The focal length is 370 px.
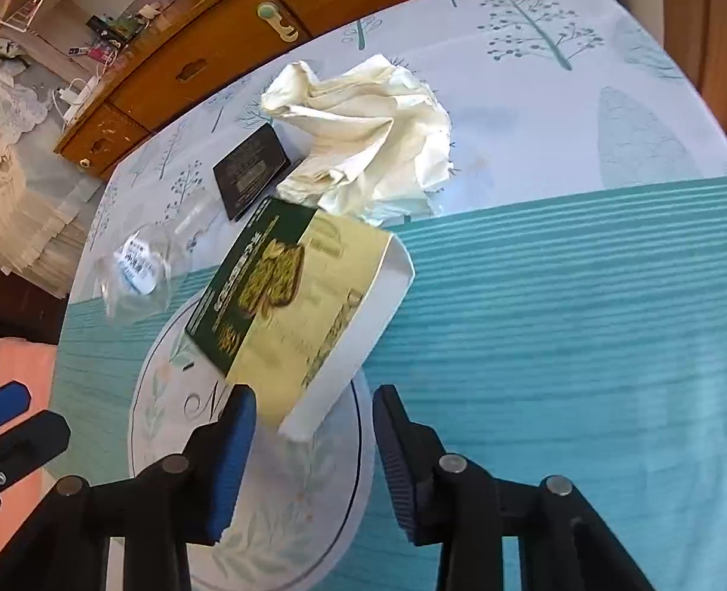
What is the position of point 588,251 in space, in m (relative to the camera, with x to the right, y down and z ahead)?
(0.105, -0.020, 0.147)

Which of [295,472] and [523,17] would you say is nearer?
[295,472]

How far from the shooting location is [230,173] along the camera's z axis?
0.27 m

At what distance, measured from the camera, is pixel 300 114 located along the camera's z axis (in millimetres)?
167

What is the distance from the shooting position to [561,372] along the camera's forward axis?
0.448 ft

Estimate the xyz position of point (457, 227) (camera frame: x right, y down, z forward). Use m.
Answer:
(0.049, -0.034, 0.183)

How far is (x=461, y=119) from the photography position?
8.17 inches

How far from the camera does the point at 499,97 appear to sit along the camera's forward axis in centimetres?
20.0

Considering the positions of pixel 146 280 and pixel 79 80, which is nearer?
pixel 146 280

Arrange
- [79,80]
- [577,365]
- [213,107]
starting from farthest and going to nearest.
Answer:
1. [79,80]
2. [213,107]
3. [577,365]

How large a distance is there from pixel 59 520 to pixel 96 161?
1162 millimetres

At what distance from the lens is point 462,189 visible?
0.624 ft

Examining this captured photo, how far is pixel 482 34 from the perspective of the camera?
0.22 m

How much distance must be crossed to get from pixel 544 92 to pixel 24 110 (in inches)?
56.21

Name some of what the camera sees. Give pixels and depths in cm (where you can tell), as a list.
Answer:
- crumpled cream paper (364,135): 17.7 cm
- small black packet (251,172): 25.5 cm
- crushed clear plastic bottle (139,272)

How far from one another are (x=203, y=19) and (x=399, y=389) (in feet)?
2.27

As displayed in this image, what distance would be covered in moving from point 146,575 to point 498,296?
16.2cm

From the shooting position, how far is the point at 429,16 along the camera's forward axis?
0.25m
